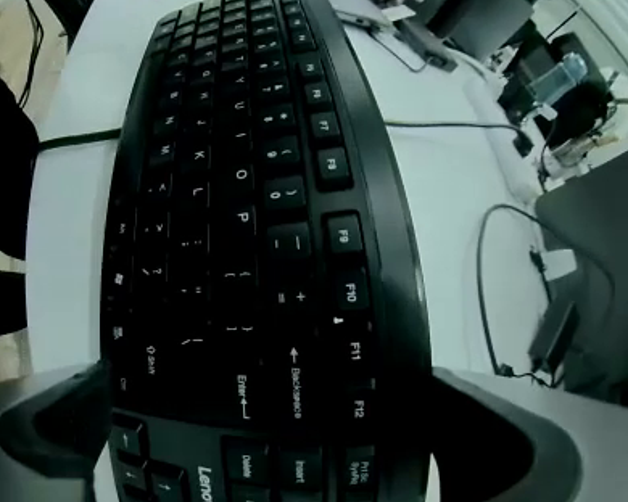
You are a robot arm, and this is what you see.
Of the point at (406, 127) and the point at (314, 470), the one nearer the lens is the point at (314, 470).
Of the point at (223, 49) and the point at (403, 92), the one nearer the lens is the point at (223, 49).
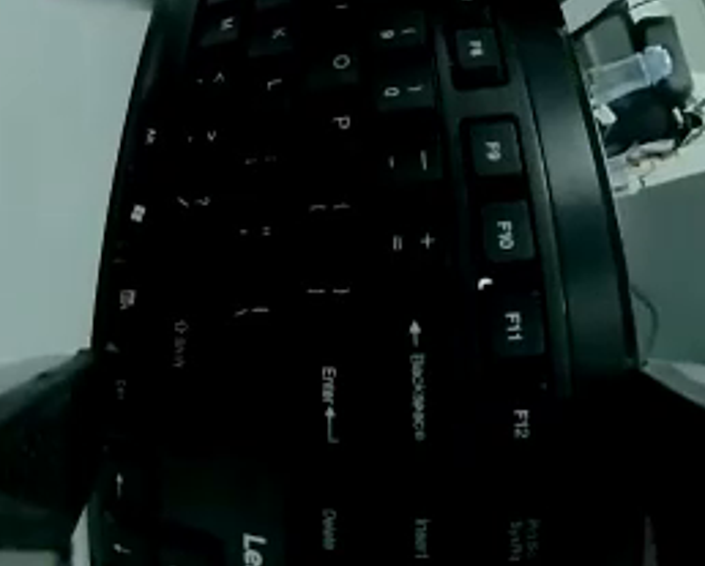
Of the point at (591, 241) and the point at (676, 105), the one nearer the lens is the point at (591, 241).
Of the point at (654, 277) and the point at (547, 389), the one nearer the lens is the point at (547, 389).
